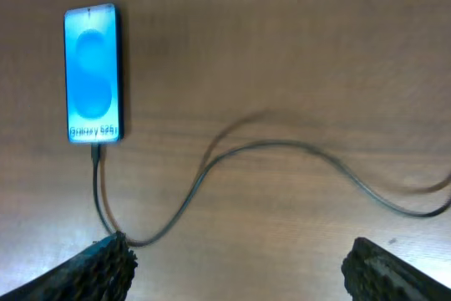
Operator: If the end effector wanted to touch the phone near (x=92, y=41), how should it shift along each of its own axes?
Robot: 18.2 cm to the left, 5.5 cm up, 27.6 cm forward
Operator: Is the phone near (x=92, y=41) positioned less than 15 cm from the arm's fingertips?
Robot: no
